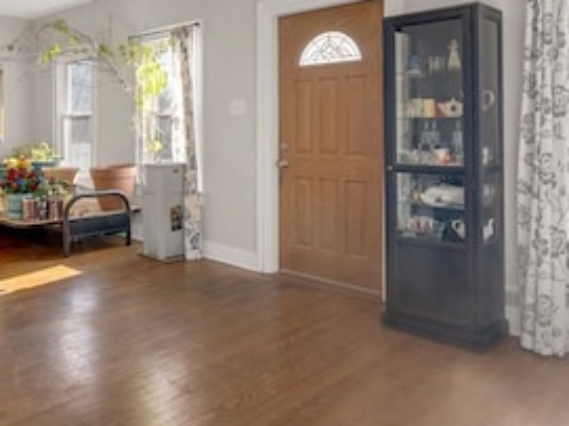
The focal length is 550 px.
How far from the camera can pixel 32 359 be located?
2.74 meters

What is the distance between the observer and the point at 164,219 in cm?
473

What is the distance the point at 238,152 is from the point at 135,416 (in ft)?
8.77

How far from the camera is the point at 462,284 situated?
327 cm

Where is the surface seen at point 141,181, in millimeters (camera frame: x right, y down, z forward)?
(-1298, -286, 4788)

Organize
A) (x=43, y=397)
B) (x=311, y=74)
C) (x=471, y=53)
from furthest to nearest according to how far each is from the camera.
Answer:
(x=311, y=74) > (x=471, y=53) > (x=43, y=397)

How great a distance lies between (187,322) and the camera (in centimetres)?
338

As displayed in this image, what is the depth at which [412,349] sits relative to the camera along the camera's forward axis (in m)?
3.23

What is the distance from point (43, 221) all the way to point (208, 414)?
320cm

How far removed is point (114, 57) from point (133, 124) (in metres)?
0.77

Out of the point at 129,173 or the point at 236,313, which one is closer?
the point at 236,313

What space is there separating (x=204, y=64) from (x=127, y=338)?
8.53 feet

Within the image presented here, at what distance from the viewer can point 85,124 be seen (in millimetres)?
6319

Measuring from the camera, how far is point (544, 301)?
3.23 metres

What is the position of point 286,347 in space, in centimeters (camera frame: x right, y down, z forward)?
(-3, 69, 311)

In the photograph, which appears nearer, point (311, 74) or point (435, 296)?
point (435, 296)

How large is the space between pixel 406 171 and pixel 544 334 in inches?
41.5

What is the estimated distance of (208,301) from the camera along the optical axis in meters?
3.79

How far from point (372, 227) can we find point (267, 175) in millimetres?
929

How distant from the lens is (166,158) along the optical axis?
537 cm

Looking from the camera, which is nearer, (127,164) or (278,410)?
(278,410)

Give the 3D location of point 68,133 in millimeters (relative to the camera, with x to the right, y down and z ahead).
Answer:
(-2736, -994, 6495)

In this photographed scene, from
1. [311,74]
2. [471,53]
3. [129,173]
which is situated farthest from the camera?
[129,173]
